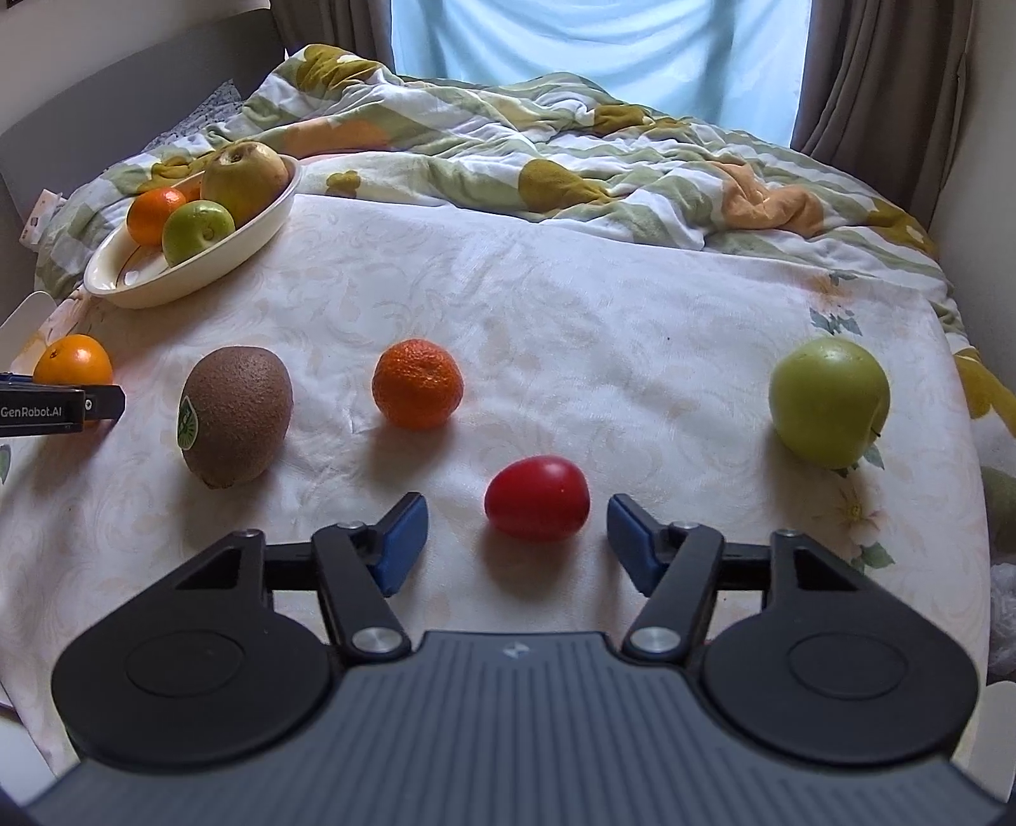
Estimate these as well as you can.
Operator: Width of the red tomato-like fruit located at (538,500) please. In mm, please. A rough figure will do.
Robot: 34 mm
Operator: How far is the green round fruit located at (830,388) from me, looking through this camera, in mm? A rough figure will do.
Robot: 151 mm
Operator: In this picture, how far from the camera is the red tomato-like fruit located at (538,500), in mm? A rough figure will do.
Robot: 142 mm
